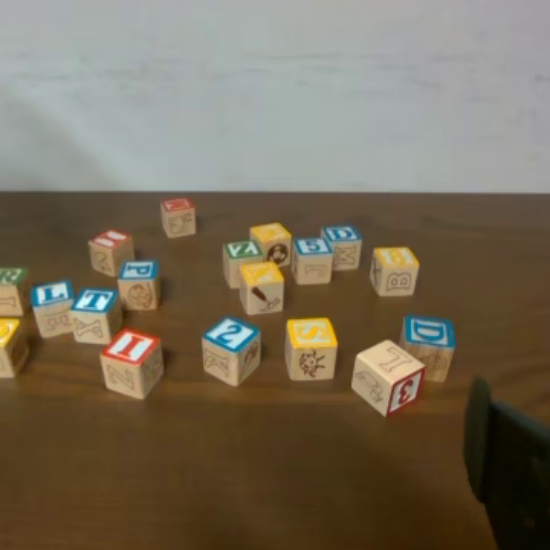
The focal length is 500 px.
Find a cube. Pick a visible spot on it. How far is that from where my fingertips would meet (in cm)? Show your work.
Where the fingertips would meet: at (211, 455), depth: about 9.5 cm
Cube: at (388, 372), depth: about 29.6 cm
Forward = object depth - fingertip depth = 29.6 - 9.5 = 20.1 cm
Right of the fingertips: about 10.6 cm
Down from the fingertips: about 2.4 cm
Distance = sqrt(forward^2 + right^2 + down^2) = sqrt(20.1^2 + 10.6^2 + 2.4^2) = 22.9 cm
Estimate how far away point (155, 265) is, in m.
0.409
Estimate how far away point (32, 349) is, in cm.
37.5
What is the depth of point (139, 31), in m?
0.533
